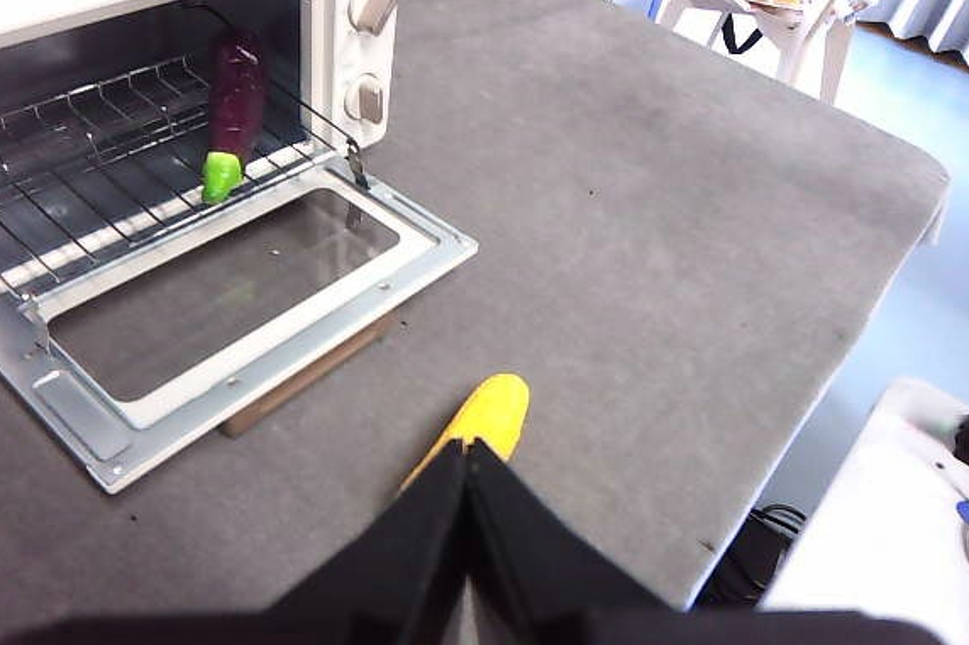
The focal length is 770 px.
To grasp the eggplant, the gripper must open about 34 millimeters.
